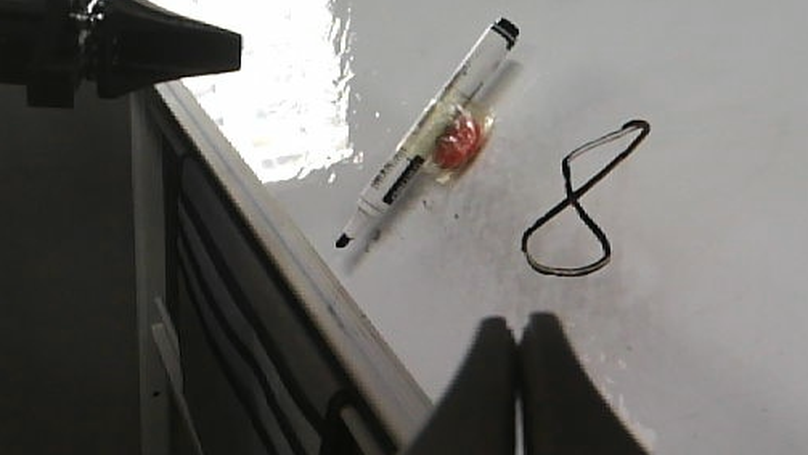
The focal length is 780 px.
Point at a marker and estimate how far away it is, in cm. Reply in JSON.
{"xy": [498, 39], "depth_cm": 38.9}
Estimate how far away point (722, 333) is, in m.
0.27
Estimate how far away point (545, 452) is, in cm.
7.6
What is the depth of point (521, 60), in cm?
40.8
